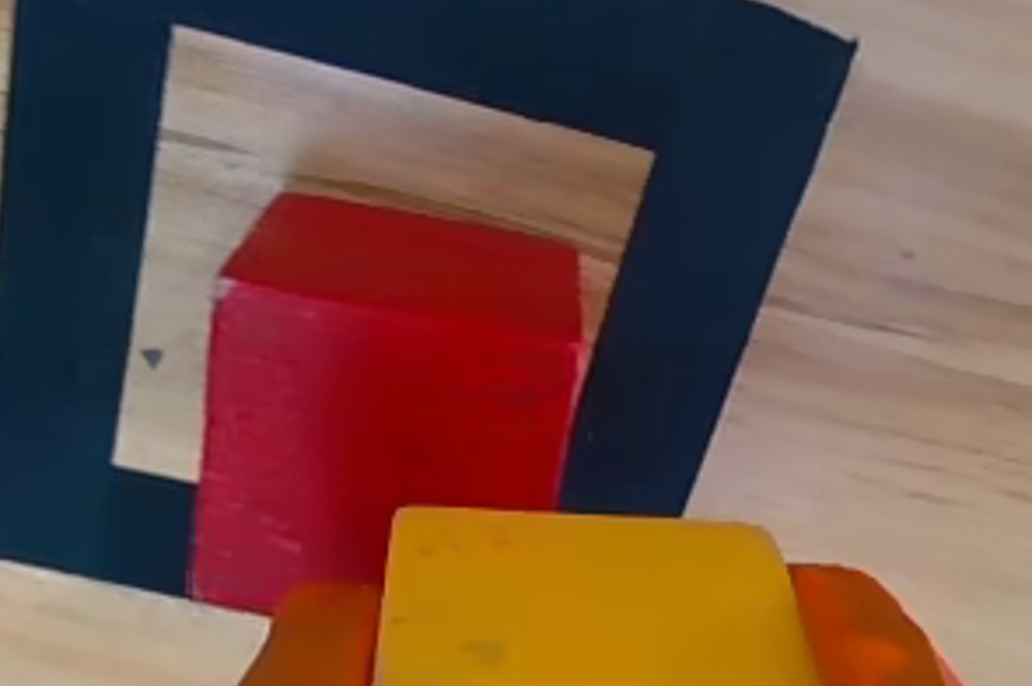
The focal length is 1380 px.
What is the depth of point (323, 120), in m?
0.174
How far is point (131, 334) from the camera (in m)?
0.189
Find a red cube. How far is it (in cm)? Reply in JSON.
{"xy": [376, 383], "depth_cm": 14.8}
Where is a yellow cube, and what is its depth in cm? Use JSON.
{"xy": [599, 673], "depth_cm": 12.3}
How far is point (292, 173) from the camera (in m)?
0.178
